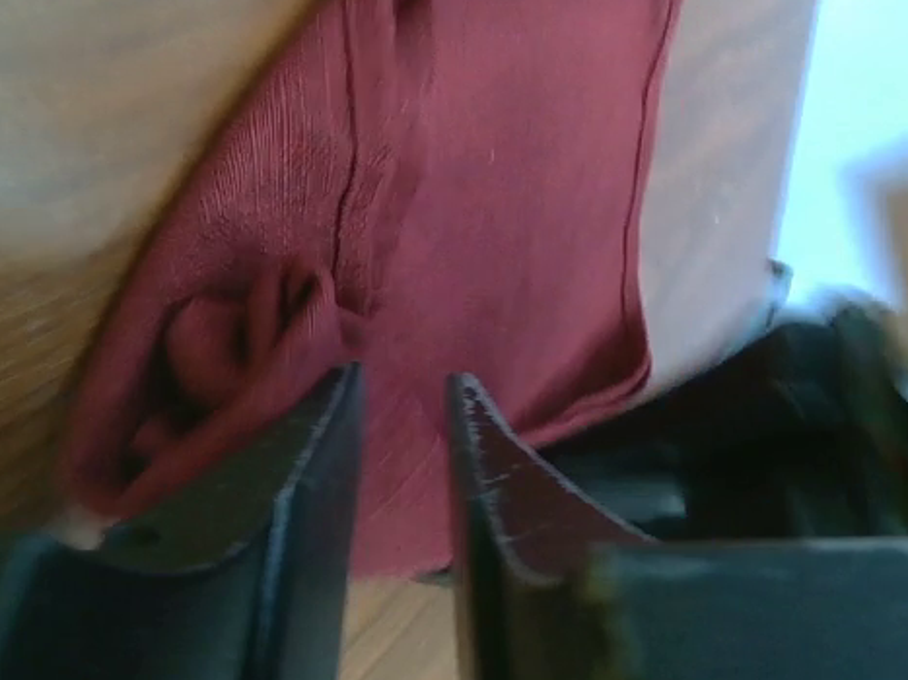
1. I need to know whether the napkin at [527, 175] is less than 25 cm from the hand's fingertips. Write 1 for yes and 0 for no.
1
